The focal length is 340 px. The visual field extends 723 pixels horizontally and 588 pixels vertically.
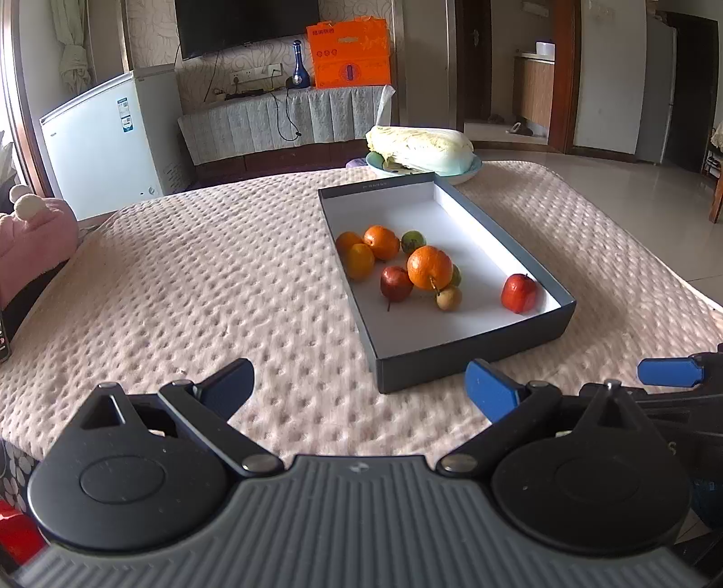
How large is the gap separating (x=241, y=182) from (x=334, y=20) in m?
1.763

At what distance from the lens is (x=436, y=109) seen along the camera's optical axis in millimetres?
2010

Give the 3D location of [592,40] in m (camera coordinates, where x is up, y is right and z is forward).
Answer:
(1.843, 1.758, 1.569)

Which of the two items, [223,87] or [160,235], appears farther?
[223,87]

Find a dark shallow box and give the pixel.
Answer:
[470,357]

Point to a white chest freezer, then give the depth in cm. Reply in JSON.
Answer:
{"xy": [97, 144], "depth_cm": 136.4}

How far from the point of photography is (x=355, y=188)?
1.493 ft

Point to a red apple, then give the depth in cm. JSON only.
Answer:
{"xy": [519, 293], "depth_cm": 27.4}

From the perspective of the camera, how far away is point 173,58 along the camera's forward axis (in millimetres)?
1644

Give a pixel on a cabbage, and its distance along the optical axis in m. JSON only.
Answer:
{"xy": [420, 147], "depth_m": 0.519}

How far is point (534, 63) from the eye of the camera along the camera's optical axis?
2.409 meters

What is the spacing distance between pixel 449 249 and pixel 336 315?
158mm

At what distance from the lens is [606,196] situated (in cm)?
169.1

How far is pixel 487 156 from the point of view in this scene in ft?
7.257

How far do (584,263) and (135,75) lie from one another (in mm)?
1980

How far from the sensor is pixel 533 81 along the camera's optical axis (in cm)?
251.5

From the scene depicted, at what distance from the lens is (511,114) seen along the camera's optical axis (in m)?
3.092

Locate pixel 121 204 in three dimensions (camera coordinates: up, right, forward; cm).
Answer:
(47.5, -143.7, 162.2)

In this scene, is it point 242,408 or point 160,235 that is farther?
point 160,235

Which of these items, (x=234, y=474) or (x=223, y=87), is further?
(x=223, y=87)

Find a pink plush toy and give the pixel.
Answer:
(31, 235)

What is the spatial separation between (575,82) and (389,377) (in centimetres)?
275.7
